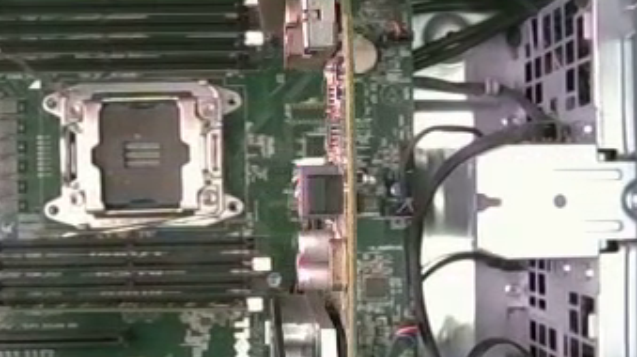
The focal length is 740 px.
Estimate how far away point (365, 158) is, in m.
0.39
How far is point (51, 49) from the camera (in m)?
0.39
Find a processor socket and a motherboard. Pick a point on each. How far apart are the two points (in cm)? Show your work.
Processor socket: pixel (141, 145), depth ≈ 38.6 cm
Motherboard: pixel (76, 183), depth ≈ 38.5 cm
Offset in the image plane ≈ 3.9 cm
Depth offset = 38.6 − 38.5 = 0.1 cm
Straight-line distance = √(offset in the image plane² + depth offset²) = √(3.9² + 0.1²) = 3.9 cm
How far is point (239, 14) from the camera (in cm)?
38.5
